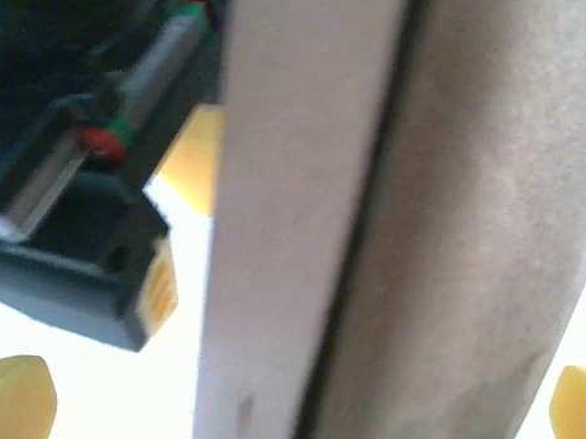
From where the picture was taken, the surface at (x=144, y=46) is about ten centimetres away.
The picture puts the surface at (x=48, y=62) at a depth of eight centimetres.
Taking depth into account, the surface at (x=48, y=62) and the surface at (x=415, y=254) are seven centimetres apart.
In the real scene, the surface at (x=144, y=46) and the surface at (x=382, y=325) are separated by seven centimetres, point to point.
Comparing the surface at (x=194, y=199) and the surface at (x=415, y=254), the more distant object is the surface at (x=194, y=199).
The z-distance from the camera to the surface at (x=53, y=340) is thirty-eight centimetres.
